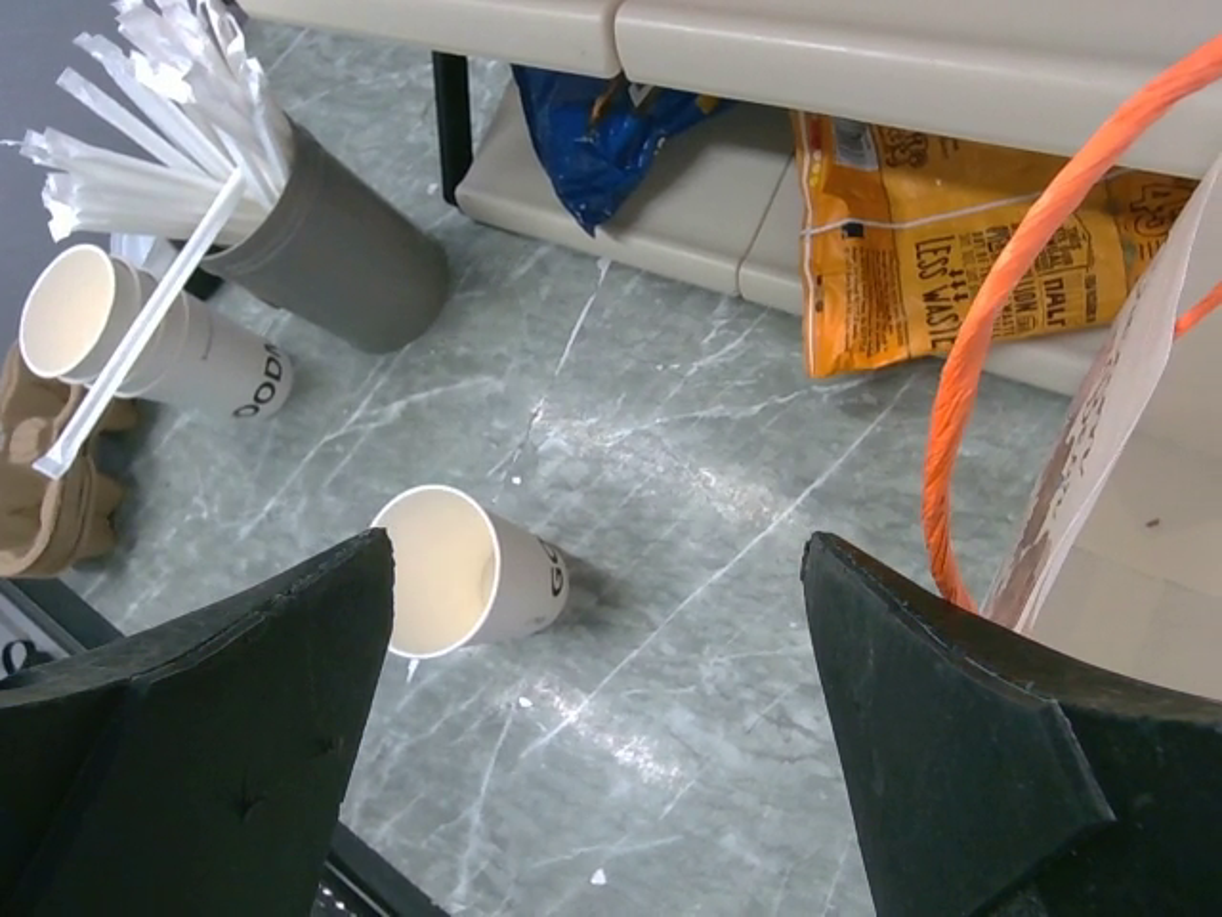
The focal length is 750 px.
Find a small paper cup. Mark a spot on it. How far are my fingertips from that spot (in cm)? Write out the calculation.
Where the fingertips would meet: pixel (598, 547), depth ~ 14.9 cm
Small paper cup: pixel (455, 554), depth ~ 42.9 cm
Forward = object depth - fingertip depth = 42.9 - 14.9 = 28.0 cm
Right of the fingertips ~ -9.2 cm
Down from the fingertips ~ 3.9 cm
Distance = sqrt(forward**2 + right**2 + down**2) = sqrt(28.0**2 + (-9.2)**2 + 3.9**2) = 29.7 cm
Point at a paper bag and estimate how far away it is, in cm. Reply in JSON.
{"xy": [1110, 577], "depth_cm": 36.9}
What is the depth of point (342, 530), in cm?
54.9
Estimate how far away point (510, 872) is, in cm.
44.4
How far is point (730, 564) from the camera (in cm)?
43.9
